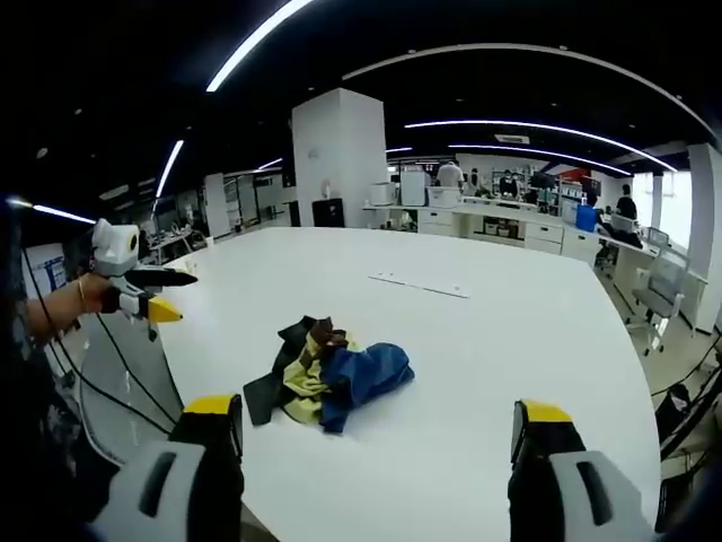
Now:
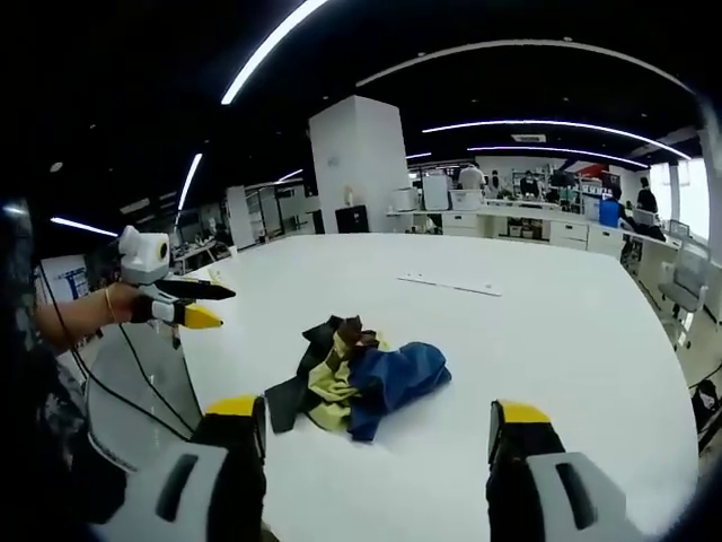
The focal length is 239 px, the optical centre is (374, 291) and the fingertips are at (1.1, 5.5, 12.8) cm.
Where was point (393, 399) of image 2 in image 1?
[359, 395]
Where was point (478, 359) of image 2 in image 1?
[442, 359]
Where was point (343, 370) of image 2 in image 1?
[315, 368]
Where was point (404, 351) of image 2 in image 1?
[370, 352]
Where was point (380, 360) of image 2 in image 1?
[348, 360]
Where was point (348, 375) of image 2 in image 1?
[319, 372]
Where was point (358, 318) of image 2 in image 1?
[329, 320]
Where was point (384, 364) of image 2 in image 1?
[351, 364]
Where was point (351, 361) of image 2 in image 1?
[322, 360]
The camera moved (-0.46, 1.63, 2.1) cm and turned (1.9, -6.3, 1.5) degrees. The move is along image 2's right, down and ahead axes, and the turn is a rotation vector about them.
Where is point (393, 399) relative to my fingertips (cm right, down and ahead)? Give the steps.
Match in image 1: (359, 395)
Lens distortion: small
Without the rotation = (359, 395) rotated by (-1.9, 6.3, -1.5) degrees = (388, 405)
Parallax in y = 405 - 399 = 6 px, too small to triangulate
Depth ~ 24.0 cm
Right of the camera ~ 2.1 cm
Down from the camera ~ 11.7 cm
From the fingertips = (right, down, depth) - fingertips = (2.1, 11.7, 24.0) - (1.1, 5.5, 12.8) = (1.0, 6.2, 11.2) cm
Is that point where the fingertips would close? no
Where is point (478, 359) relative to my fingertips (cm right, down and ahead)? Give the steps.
Match in image 1: (442, 359)
Lens distortion: small
Without the rotation = (442, 359) rotated by (-1.9, 6.3, -1.5) degrees = (474, 368)
Parallax in y = 368 - 359 = 9 px, too small to triangulate
Depth ~ 31.8 cm
Right of the camera ~ 15.5 cm
Down from the camera ~ 10.1 cm
From the fingertips = (right, down, depth) - fingertips = (15.5, 10.1, 31.8) - (1.1, 5.5, 12.8) = (14.4, 4.6, 19.0) cm
Is that point where the fingertips would close? no
